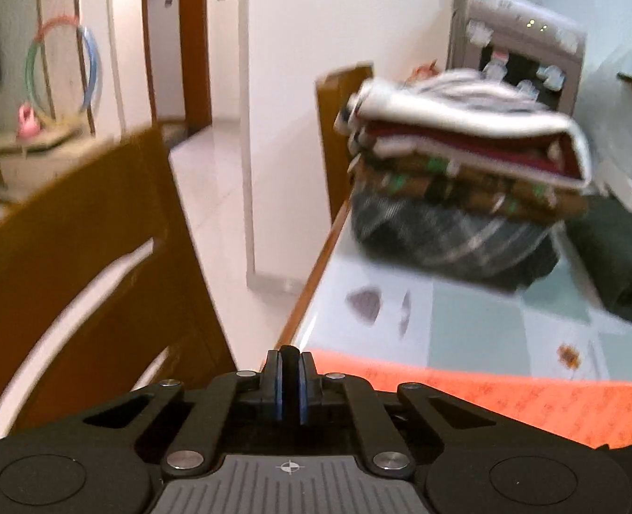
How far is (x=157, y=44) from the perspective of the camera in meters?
2.688

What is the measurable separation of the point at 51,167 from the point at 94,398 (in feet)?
8.045

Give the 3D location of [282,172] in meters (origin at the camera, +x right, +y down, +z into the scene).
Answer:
(-0.104, -0.268, 1.092)

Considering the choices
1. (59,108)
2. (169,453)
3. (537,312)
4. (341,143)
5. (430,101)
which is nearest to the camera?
(169,453)

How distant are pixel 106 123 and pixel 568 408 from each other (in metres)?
2.677

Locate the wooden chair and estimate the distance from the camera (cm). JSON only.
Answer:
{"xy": [74, 272], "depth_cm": 22.9}

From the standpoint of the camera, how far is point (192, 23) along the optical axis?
254.9cm

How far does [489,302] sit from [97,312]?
0.353 m

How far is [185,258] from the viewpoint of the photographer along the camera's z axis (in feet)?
1.109

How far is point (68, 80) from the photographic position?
72.78 inches

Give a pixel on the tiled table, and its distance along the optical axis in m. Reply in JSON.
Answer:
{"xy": [506, 318], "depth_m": 0.285}

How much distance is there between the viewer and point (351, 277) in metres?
0.312

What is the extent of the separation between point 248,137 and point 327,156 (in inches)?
25.30

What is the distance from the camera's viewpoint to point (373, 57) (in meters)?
0.805

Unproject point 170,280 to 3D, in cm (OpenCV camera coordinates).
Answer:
(-14.4, 2.3, 32.8)

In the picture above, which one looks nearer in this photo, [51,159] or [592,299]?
[592,299]

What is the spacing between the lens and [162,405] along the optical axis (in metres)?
0.077

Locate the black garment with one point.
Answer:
(288, 355)

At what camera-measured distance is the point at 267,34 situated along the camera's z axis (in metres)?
0.840

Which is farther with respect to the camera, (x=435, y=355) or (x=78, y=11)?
(x=78, y=11)

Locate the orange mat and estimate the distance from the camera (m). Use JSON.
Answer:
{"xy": [529, 398], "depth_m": 0.217}
